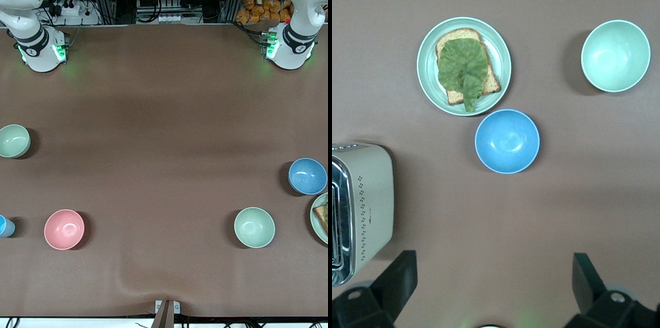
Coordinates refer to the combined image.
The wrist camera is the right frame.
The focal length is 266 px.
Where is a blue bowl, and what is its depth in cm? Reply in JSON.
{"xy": [616, 55], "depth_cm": 55.7}
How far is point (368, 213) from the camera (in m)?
0.509
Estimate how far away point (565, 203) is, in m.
0.629
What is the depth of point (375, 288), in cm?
11.5
